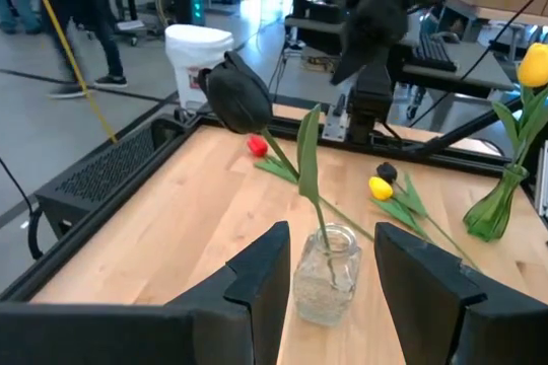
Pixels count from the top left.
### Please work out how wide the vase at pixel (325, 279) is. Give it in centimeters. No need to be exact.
It measures about 6 cm.

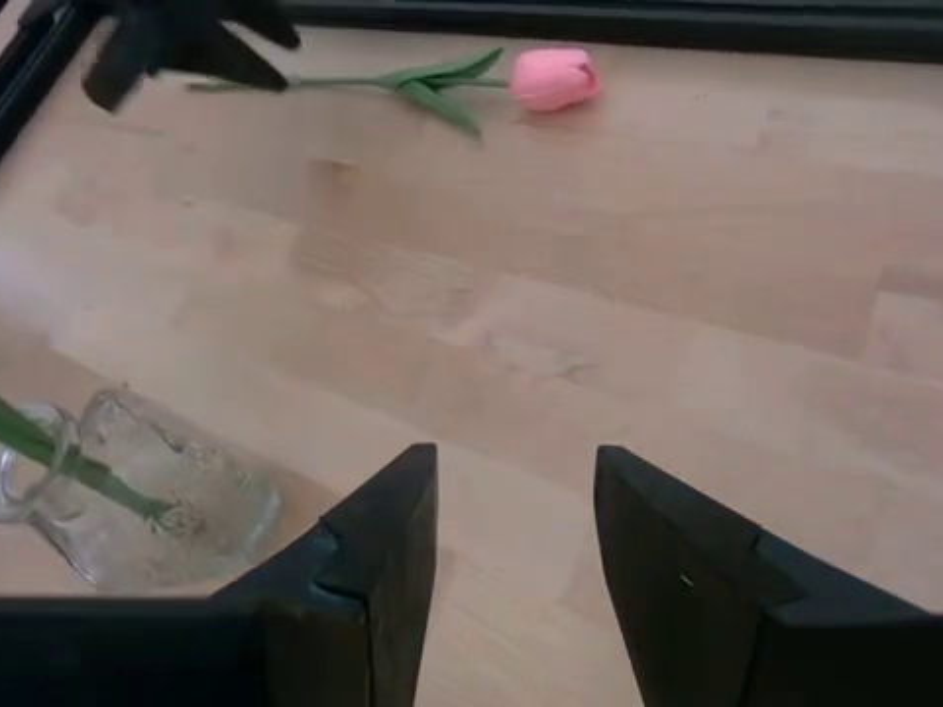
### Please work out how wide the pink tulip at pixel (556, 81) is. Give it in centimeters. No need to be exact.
It measures about 3 cm.

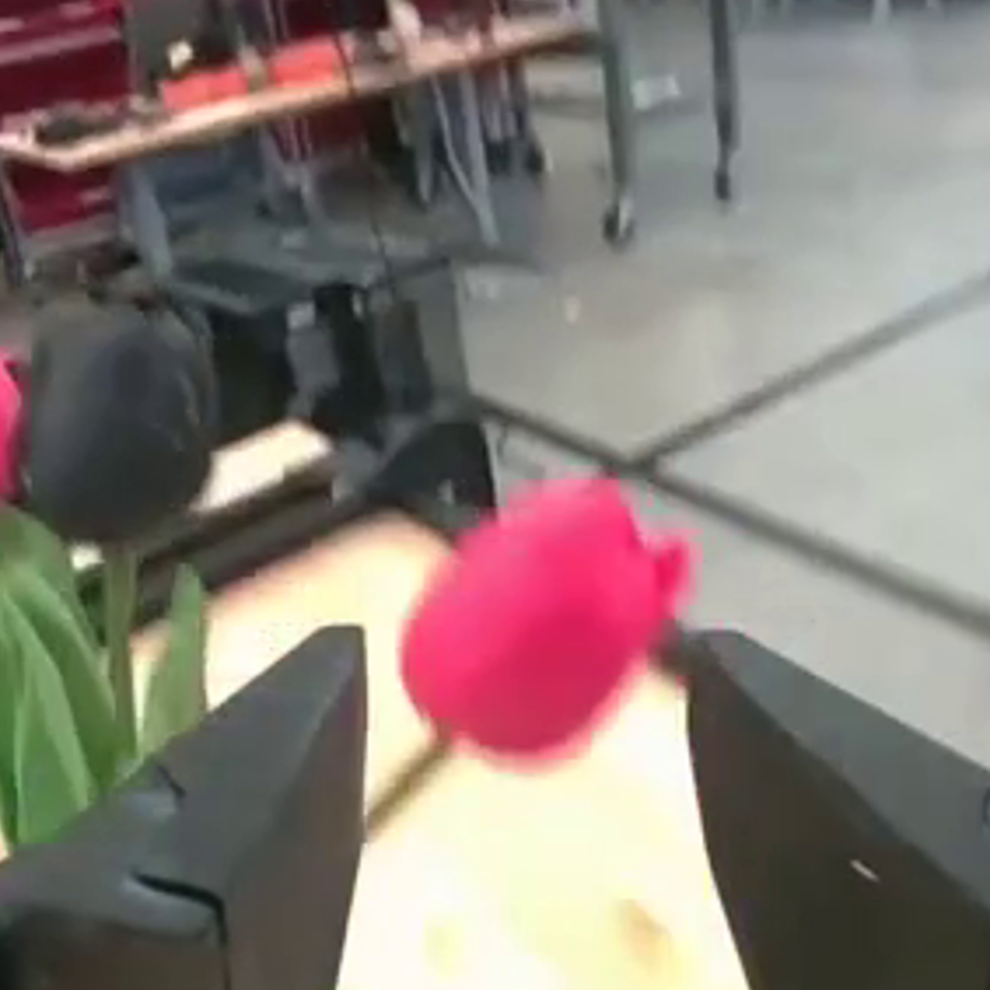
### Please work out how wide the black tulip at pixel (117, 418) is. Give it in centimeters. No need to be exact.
It measures about 3 cm.

